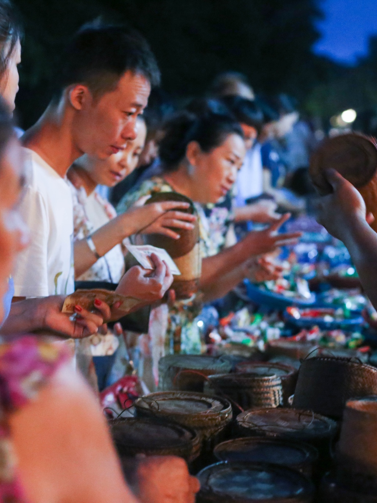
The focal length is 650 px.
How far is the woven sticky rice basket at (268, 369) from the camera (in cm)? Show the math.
Edges: (235, 365), (287, 400)
Actual size ≈ 25.7 cm
Size in the image = √((287 - 235)² + (400 - 365)²) = 63 px
Depth = focal length × actual size / size in the image = 650 × 25.7 / 63 = 265.2 cm
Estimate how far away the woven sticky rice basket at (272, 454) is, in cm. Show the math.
Edges: (217, 444), (315, 464)
Actual size ≈ 28.0 cm
Size in the image = √((315 - 217)² + (464 - 444)²) = 100 px
Depth = focal length × actual size / size in the image = 650 × 28.0 / 100 = 182.0 cm
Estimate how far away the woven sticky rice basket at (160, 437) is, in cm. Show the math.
Edges: (111, 434), (200, 444)
Actual size ≈ 24.6 cm
Size in the image = √((200 - 111)² + (444 - 434)²) = 90 px
Depth = focal length × actual size / size in the image = 650 × 24.6 / 90 = 177.7 cm
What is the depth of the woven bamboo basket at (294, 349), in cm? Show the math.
Edges: (267, 346), (310, 350)
Actual size ≈ 22.3 cm
Size in the image = √((310 - 267)² + (350 - 346)²) = 43 px
Depth = focal length × actual size / size in the image = 650 × 22.3 / 43 = 337.1 cm
